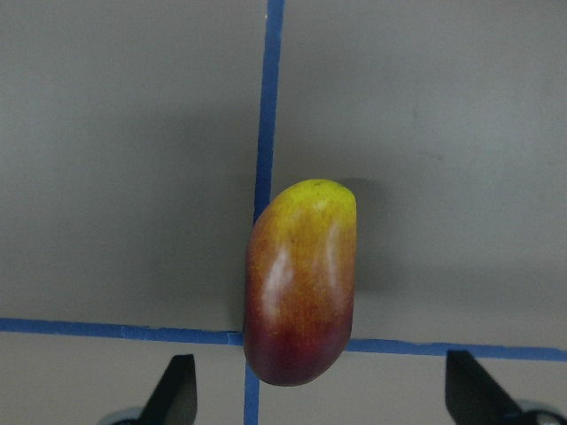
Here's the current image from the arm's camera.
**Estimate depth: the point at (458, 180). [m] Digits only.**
0.260

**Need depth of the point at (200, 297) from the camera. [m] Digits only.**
0.273

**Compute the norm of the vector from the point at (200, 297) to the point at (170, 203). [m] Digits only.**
0.066

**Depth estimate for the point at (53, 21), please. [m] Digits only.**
0.244

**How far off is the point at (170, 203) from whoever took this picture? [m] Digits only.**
0.263

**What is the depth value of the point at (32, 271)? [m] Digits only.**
0.271

